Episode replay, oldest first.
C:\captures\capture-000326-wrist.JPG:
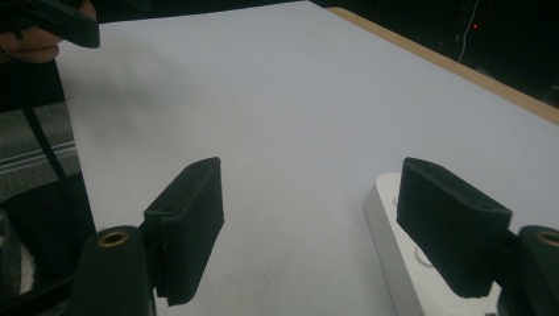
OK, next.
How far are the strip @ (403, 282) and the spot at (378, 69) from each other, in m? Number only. 0.336
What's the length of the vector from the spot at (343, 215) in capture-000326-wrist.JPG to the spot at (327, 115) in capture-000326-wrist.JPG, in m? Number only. 0.138
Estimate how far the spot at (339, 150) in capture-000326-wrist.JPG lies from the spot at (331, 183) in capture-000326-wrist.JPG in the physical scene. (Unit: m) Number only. 0.046
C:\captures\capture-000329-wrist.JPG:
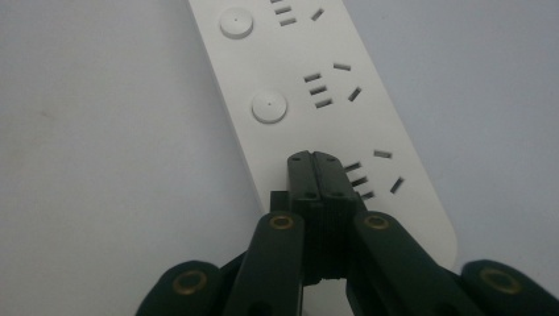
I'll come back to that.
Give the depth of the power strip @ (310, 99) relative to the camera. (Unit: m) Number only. 0.118
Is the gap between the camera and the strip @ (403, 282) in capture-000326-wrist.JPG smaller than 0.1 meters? No
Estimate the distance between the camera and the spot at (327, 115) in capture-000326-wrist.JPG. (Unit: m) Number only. 0.333
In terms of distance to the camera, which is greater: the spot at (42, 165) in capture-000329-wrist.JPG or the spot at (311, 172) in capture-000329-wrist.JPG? spot at (42, 165) in capture-000329-wrist.JPG
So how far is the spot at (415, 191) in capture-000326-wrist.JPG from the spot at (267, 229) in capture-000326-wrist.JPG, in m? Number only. 0.143
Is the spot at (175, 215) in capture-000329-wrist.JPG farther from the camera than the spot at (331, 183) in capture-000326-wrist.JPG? No
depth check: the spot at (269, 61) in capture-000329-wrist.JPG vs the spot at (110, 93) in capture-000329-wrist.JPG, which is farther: spot at (110, 93) in capture-000329-wrist.JPG
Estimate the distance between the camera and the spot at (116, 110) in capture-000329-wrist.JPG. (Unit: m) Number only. 0.145
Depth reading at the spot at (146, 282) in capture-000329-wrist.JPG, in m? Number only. 0.129
